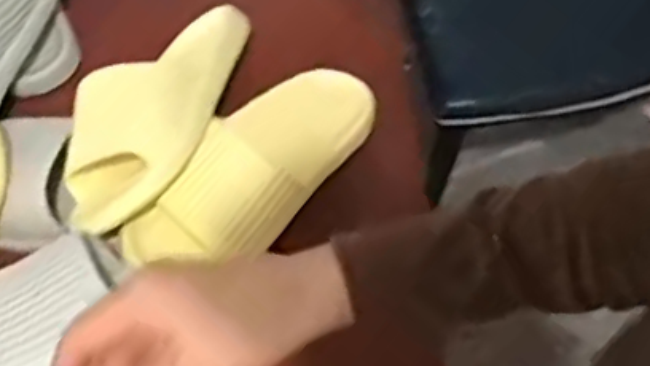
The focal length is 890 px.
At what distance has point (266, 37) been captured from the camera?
74.2 cm

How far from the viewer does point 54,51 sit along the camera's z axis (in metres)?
0.759

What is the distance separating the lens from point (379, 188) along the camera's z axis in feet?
2.349

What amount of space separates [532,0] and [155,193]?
120.2 centimetres

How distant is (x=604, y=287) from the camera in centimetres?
43.7

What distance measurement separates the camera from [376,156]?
28.35 inches

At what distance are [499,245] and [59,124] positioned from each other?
0.377m

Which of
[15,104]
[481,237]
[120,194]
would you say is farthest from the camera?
[15,104]

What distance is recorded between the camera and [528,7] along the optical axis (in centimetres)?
168.0

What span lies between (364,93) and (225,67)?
11.5 centimetres

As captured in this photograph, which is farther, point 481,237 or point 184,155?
point 184,155

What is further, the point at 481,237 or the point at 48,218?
the point at 48,218

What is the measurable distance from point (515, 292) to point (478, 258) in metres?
0.026

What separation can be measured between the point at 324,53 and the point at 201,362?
382 mm

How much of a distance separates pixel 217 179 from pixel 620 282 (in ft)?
0.960

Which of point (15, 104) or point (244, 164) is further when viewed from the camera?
point (15, 104)

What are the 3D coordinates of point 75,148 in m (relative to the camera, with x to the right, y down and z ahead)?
(-0.184, -0.025, 0.642)

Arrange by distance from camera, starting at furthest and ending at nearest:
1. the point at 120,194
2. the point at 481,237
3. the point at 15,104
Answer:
the point at 15,104 → the point at 120,194 → the point at 481,237

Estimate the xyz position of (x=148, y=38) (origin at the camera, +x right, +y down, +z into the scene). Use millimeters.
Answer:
(-153, -125, 758)

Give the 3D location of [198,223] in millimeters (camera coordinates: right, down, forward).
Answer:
(-90, 29, 623)

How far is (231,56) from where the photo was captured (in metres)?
0.695

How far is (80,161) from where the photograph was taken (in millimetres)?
636

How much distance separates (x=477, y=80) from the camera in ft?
6.029
